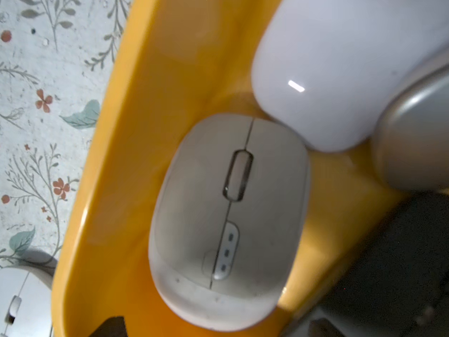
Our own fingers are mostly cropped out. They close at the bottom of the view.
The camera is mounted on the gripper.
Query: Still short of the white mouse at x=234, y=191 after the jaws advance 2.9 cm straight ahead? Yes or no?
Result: no
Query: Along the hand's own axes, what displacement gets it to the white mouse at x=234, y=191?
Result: right by 0.5 cm / up by 4.8 cm / forward by 1.8 cm
